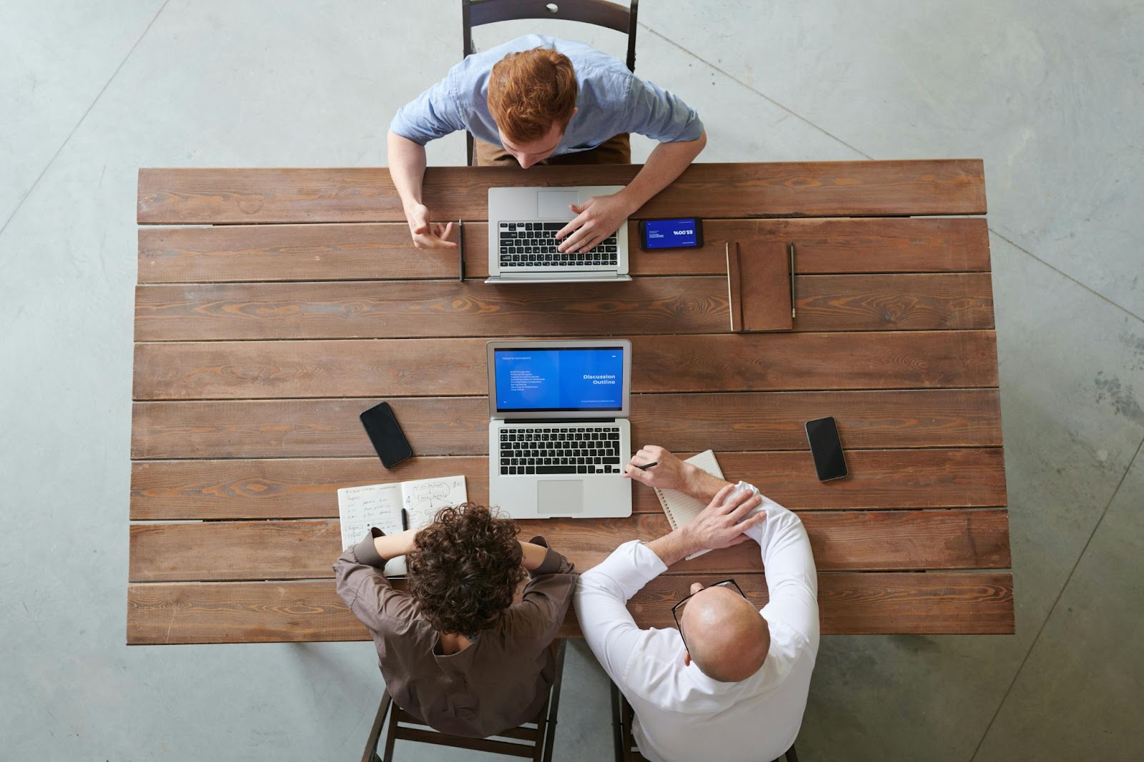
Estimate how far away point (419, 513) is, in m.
1.813
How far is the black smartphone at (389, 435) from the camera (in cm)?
182.4
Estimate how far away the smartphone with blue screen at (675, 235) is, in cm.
187.3
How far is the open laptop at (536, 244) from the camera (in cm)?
185.7
